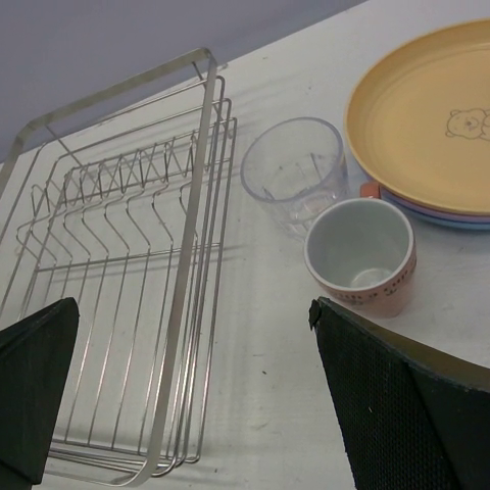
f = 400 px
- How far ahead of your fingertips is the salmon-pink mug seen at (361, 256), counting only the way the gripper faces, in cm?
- 11.5 cm
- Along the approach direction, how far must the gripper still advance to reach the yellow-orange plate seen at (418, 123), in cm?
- 22.4 cm
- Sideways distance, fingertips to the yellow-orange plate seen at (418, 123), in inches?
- Right by 7.6 in
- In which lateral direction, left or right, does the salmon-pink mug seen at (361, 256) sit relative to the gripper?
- Right
